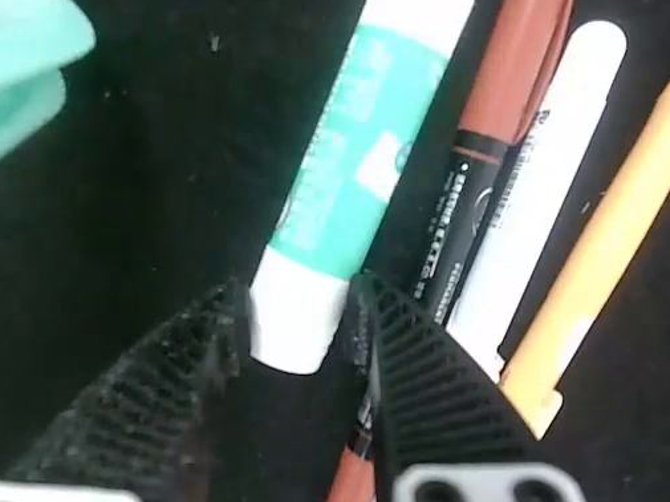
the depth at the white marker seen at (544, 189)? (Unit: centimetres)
12.3 cm from the camera.
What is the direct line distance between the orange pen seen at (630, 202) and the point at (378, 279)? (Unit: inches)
roughly 2.3 in
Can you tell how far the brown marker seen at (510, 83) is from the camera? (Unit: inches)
4.5 in from the camera.
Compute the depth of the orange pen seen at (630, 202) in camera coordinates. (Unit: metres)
0.132 m from the camera.
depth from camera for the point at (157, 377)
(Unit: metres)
About 0.100 m from the camera.
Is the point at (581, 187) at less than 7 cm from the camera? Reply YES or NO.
NO
